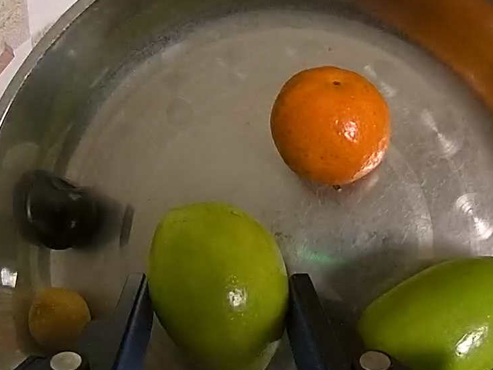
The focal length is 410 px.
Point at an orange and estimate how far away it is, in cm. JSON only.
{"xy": [329, 120], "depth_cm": 11.0}
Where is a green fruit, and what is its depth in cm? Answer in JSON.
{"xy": [218, 274], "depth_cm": 10.2}
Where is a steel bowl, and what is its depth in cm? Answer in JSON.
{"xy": [143, 98], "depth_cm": 16.6}
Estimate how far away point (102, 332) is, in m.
0.092
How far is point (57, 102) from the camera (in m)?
0.164
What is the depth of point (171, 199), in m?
0.155
